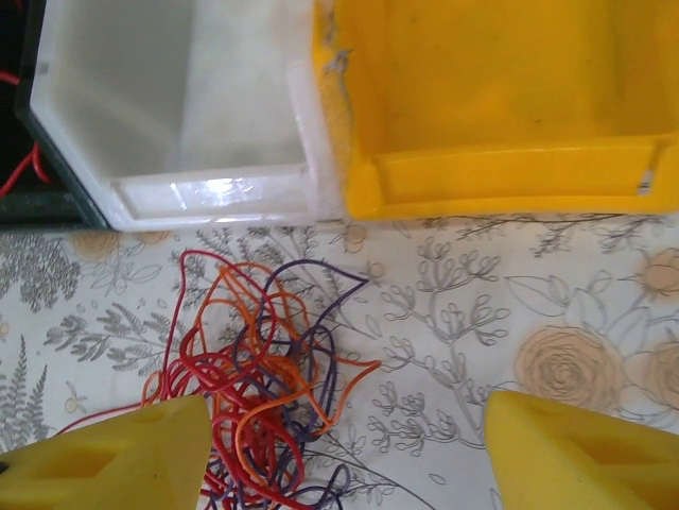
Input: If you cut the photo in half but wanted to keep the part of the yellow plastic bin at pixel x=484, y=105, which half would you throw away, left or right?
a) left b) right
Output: a) left
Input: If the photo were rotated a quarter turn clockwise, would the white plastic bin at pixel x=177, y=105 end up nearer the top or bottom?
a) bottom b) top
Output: b) top
